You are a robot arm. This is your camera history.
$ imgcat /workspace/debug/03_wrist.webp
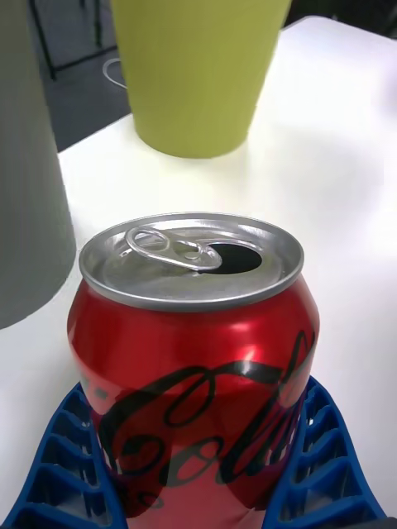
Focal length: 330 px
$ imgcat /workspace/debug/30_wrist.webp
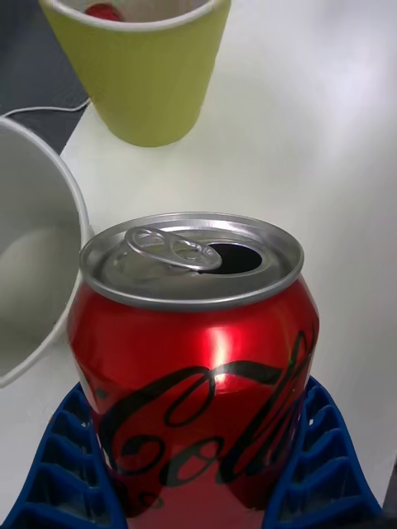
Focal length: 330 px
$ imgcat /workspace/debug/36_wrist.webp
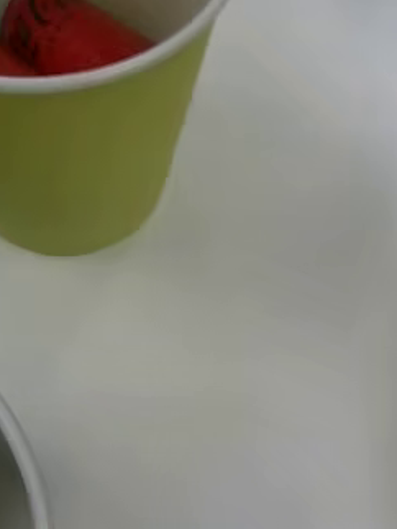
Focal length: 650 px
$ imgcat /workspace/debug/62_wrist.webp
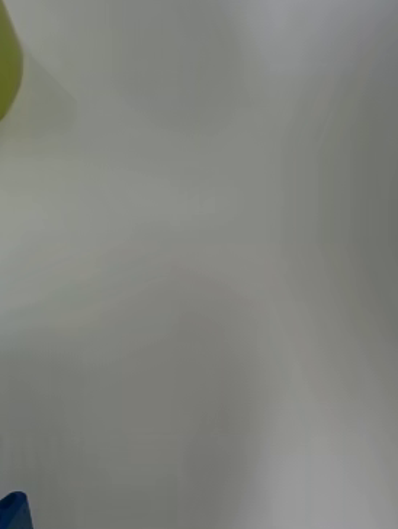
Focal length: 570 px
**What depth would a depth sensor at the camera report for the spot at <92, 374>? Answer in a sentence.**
The depth of the spot at <92, 374> is 39.7 centimeters.

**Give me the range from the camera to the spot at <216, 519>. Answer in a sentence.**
The camera is separated from the spot at <216, 519> by 34.8 centimeters.

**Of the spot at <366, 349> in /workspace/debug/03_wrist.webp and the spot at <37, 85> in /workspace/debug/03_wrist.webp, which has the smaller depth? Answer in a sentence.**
In the comparison between the spot at <366, 349> in /workspace/debug/03_wrist.webp and the spot at <37, 85> in /workspace/debug/03_wrist.webp, the closer to the camera is the spot at <37, 85> in /workspace/debug/03_wrist.webp.

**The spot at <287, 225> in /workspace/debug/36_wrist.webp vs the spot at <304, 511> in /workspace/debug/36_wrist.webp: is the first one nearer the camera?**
nope

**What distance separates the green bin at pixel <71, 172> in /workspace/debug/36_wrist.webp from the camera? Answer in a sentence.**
From where the picture was taken, the green bin at pixel <71, 172> in /workspace/debug/36_wrist.webp is about 35.3 centimeters away.

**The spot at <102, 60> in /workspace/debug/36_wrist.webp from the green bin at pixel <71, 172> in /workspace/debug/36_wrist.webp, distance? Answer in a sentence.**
Measured point to point, the spot at <102, 60> in /workspace/debug/36_wrist.webp and the green bin at pixel <71, 172> in /workspace/debug/36_wrist.webp are 9.8 centimeters apart.

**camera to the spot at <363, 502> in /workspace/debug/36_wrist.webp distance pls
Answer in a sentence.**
Looking through the camera, the spot at <363, 502> in /workspace/debug/36_wrist.webp is about 45.0 centimeters away.

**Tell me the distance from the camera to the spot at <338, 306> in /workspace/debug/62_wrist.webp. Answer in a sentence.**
The camera sees the spot at <338, 306> in /workspace/debug/62_wrist.webp at a depth of 39.9 centimeters.

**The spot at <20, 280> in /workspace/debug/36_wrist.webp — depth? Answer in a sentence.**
Along the camera's viewing axis, the spot at <20, 280> in /workspace/debug/36_wrist.webp is 48.8 centimeters out.

